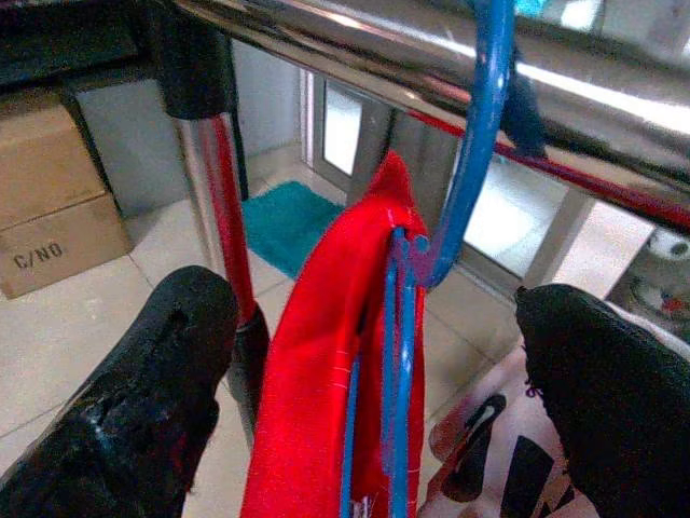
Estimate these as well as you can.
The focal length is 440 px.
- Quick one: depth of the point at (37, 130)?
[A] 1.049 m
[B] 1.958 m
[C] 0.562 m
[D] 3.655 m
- A
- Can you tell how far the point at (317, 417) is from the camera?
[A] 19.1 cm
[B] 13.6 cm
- A
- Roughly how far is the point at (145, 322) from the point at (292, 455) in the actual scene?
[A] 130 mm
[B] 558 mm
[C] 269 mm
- A
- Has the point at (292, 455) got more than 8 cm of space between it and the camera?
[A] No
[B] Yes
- B
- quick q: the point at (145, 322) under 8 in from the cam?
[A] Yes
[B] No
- A
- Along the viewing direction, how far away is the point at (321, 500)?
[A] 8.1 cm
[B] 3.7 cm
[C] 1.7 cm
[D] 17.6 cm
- D
